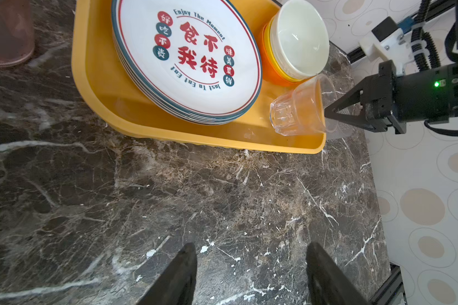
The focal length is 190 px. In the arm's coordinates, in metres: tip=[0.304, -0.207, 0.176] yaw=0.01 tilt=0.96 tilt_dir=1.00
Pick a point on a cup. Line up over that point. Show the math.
Cup: pixel (296, 108)
Where the gripper would land: (162, 229)
Error right in the picture ~ 0.139 m
Error up in the picture ~ 0.151 m
Picture right, in the arm's axes = (cos(yaw), sin(yaw)) = (cos(0.01), sin(0.01)) = (1.000, 0.010)
Picture up, in the arm's axes = (-sin(yaw), cos(yaw)) = (-0.010, 1.000)
Move = error right * picture right + error up * picture up = 0.139 * (1.000, 0.010) + 0.151 * (-0.010, 1.000) = (0.137, 0.152) m
New position = tip + move = (0.304, -0.207) + (0.137, 0.152) = (0.441, -0.055) m
Length of the move = sqrt(0.137**2 + 0.152**2) = 0.205 m
Lined up before moving (within 0.02 m)? 0.205 >= 0.02, so no
